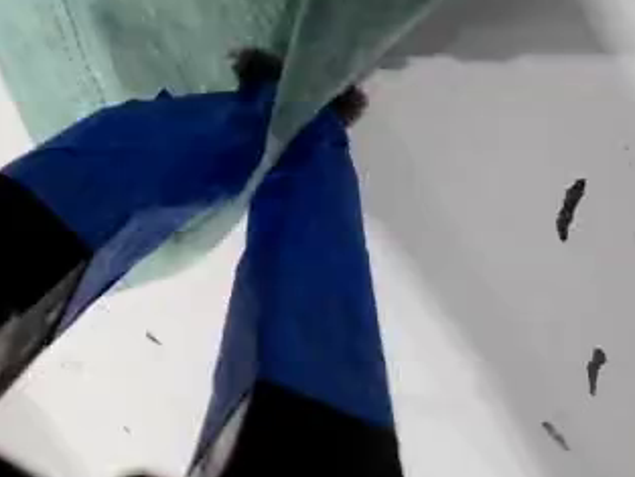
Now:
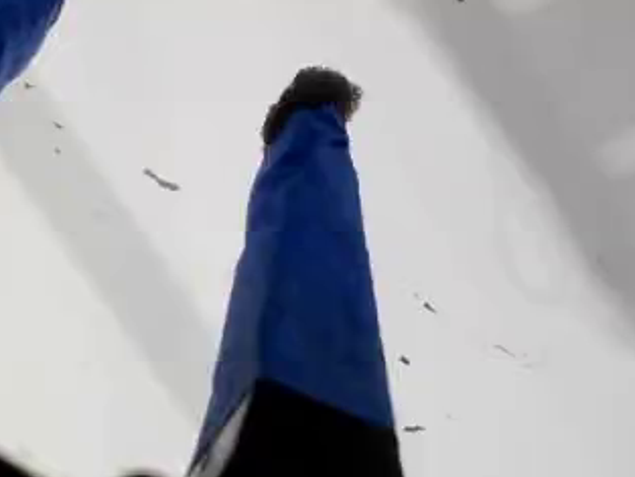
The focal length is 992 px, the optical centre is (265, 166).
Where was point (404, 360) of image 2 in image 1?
hidden
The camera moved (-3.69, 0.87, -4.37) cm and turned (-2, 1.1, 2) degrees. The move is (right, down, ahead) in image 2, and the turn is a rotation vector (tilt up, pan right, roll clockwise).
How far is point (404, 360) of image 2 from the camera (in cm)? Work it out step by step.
Match in image 1: hidden, so can't triangulate
Estimated depth ≈ 26.7 cm
